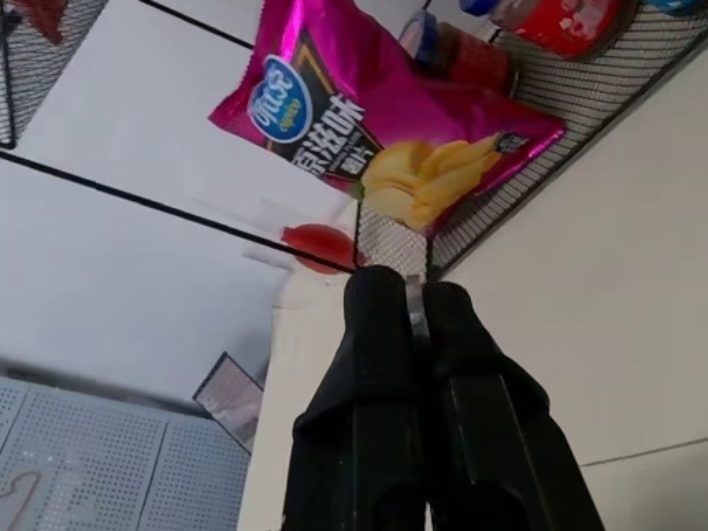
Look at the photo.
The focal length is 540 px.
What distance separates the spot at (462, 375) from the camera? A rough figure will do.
Around 69 millimeters

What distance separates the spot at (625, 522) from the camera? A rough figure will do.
Around 207 millimeters

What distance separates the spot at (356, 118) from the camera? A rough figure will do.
Around 319 millimeters

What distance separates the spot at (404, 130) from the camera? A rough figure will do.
Around 320 millimeters

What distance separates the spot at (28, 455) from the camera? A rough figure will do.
Around 1379 millimeters

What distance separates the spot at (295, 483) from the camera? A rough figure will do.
Around 61 millimeters

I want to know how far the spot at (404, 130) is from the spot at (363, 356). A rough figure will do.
Around 266 millimeters

